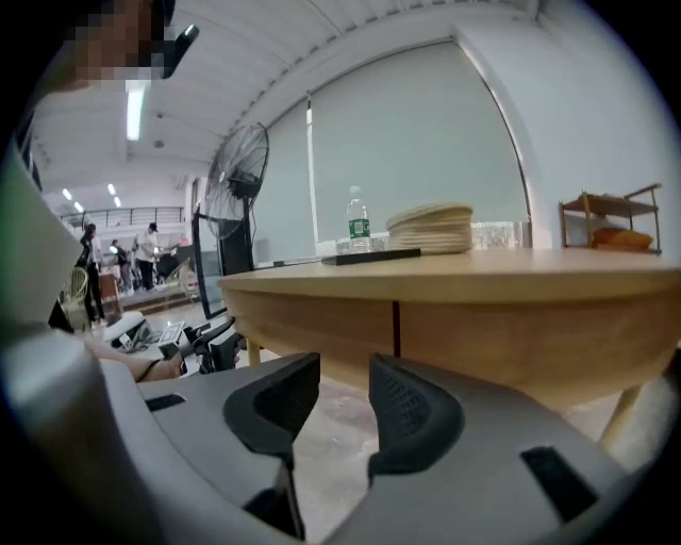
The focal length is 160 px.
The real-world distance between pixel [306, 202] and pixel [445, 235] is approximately 1.69 meters.
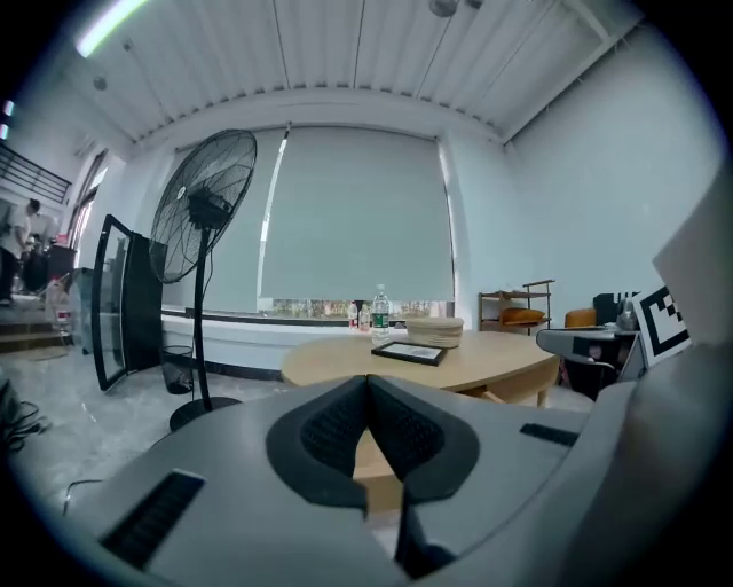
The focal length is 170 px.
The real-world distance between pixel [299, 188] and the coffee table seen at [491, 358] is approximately 1.93 meters.
